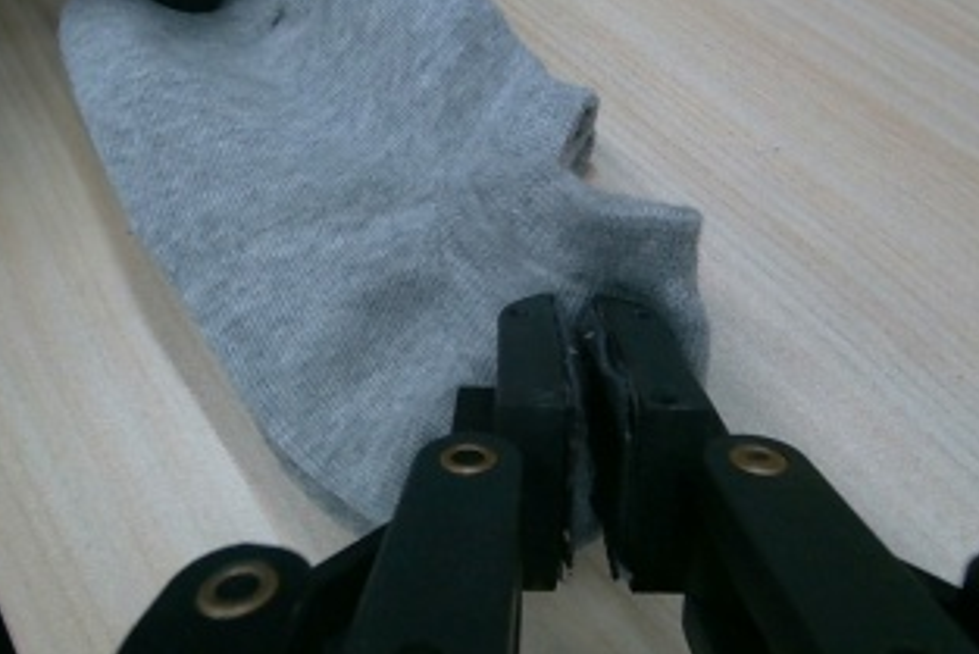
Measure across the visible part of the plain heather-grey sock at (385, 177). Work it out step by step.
True size ≈ 7.8 cm
Edge pixels: (169, 281), (575, 87)
Size in pixels = √((575 - 169)² + (281 - 87)²) = 450 px
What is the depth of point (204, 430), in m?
0.123
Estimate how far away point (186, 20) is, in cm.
15.2
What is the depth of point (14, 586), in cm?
11.4
